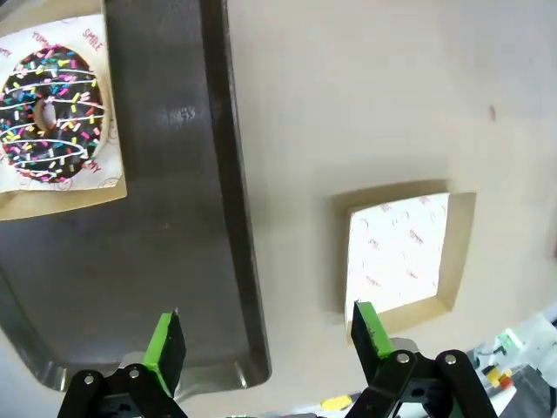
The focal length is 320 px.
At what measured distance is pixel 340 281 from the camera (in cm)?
30.1

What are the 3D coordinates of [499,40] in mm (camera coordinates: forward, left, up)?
(236, -241, 186)

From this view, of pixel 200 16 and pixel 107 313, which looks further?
pixel 107 313

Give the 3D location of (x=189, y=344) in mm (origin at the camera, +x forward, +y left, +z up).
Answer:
(297, 85, -131)

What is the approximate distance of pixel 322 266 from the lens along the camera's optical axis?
291 millimetres

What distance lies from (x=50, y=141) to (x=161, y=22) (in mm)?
114

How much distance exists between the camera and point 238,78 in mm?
219

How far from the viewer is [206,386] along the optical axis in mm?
304

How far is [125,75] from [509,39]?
1.249ft

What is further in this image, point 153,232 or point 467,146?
point 467,146

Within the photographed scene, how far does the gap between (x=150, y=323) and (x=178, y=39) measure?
0.823ft

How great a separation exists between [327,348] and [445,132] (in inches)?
10.35

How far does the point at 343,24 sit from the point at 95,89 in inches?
7.34

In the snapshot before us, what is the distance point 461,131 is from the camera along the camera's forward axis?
0.875 ft

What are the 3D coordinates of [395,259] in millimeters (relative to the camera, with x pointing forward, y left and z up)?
(295, -122, -43)

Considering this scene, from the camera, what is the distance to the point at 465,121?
0.863 ft

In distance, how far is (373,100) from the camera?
24.1 centimetres

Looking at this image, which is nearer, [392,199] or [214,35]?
[214,35]

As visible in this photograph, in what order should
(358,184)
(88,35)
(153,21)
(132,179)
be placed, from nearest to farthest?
(88,35), (153,21), (132,179), (358,184)

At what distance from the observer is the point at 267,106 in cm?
23.0

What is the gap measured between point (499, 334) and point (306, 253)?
0.43 m

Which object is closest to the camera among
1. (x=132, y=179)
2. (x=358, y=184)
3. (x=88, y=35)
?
(x=88, y=35)

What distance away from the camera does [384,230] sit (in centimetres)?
27.4
